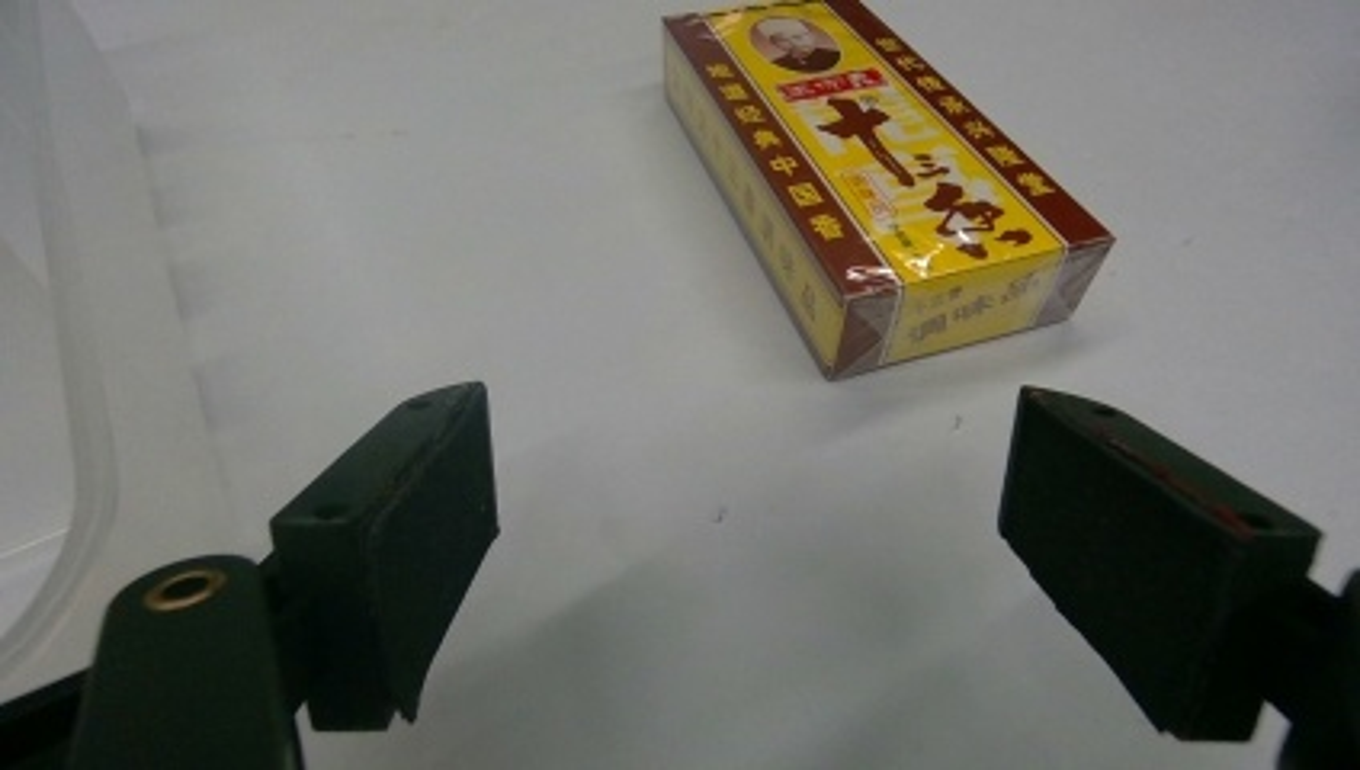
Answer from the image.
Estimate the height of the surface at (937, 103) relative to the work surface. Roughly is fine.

It's 23 mm up.

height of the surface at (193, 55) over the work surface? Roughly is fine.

Its height is 0 mm.

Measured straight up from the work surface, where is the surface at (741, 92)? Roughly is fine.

It's 23 mm up.

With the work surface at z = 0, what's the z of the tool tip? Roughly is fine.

The tips are 19 mm up.

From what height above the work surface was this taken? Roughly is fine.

The camera is at 112 mm.

